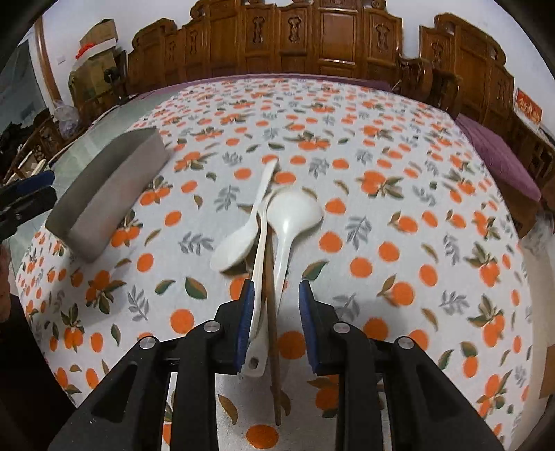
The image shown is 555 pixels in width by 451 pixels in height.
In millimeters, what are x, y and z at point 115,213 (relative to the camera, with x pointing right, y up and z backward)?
(-195, 25, -205)

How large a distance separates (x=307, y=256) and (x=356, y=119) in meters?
0.29

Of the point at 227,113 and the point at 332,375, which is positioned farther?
the point at 227,113

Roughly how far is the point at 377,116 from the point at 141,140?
0.43 metres

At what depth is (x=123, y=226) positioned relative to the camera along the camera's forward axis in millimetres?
212

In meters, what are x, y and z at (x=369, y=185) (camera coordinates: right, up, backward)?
(0.104, 0.054, -0.219)

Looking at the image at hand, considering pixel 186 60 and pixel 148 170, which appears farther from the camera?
pixel 186 60

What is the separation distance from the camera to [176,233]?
0.20 meters

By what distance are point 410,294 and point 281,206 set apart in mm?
133

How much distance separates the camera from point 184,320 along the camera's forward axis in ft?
0.49

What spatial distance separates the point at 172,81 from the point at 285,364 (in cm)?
178.2

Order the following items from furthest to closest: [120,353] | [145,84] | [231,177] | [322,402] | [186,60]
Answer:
[145,84]
[186,60]
[231,177]
[120,353]
[322,402]

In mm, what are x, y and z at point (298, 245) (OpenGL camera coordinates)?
(19, -9, -182)

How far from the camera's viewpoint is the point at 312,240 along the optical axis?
0.18 meters

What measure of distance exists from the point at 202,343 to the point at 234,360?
0.042 ft

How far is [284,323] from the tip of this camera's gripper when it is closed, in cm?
3.2

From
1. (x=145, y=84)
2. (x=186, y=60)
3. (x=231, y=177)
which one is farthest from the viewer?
(x=145, y=84)

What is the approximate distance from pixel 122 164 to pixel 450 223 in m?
0.39

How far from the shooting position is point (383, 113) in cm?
34.2

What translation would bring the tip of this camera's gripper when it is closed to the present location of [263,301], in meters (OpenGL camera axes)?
(-0.010, -0.012, -0.020)

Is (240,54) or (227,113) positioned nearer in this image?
(227,113)

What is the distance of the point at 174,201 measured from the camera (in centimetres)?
22.7

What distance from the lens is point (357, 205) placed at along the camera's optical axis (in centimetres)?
20.3

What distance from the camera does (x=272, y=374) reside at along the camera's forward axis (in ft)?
0.40

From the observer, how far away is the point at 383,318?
0.454ft

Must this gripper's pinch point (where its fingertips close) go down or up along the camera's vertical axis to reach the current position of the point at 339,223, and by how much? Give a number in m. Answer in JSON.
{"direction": "up", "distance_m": 0.047}

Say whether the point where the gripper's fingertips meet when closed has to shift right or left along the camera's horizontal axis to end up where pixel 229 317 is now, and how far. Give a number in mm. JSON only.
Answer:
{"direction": "left", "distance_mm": 20}
